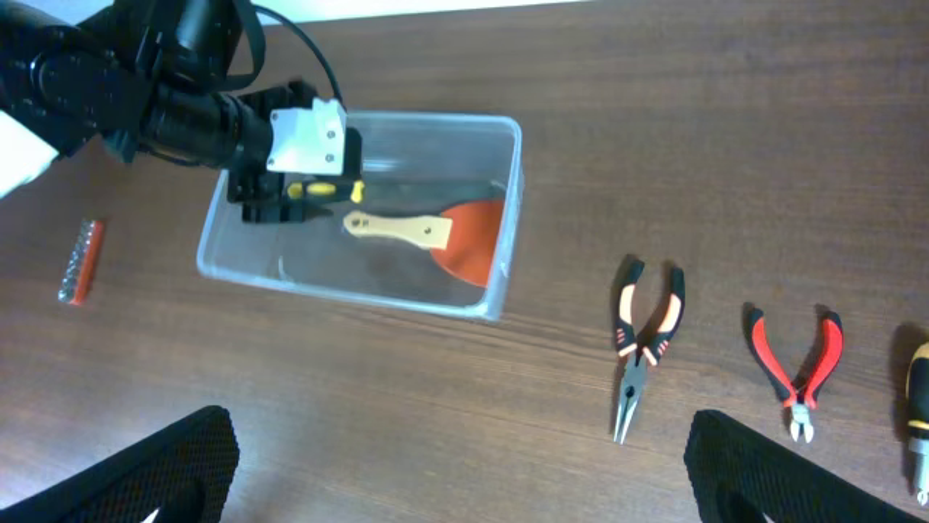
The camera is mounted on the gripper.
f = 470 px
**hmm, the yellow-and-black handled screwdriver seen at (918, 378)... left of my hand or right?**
right

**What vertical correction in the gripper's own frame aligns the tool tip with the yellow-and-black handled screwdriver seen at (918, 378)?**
6.4 inches down

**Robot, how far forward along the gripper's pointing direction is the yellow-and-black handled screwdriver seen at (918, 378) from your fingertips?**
8.7 inches

